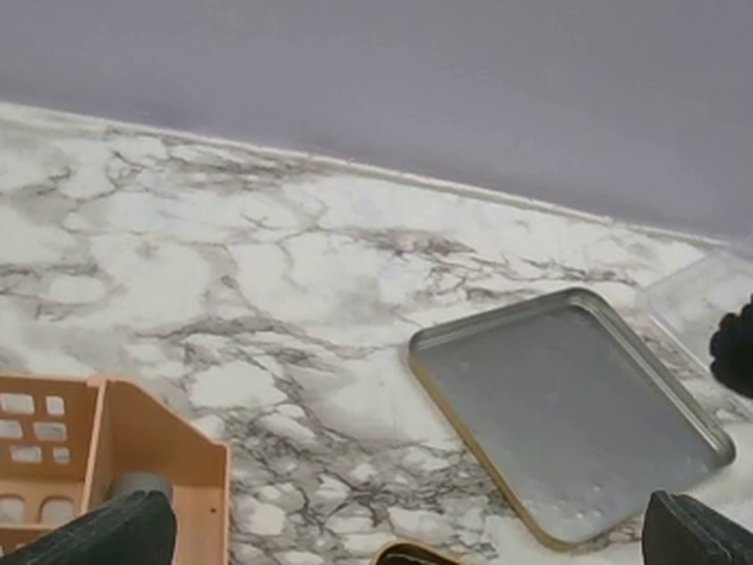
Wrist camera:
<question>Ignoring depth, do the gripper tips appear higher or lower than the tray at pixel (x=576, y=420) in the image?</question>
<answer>lower</answer>
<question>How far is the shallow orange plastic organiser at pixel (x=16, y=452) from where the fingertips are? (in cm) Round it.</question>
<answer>about 35 cm</answer>
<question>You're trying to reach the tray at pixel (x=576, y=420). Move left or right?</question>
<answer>right</answer>
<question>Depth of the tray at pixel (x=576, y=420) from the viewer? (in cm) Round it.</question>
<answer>about 59 cm</answer>
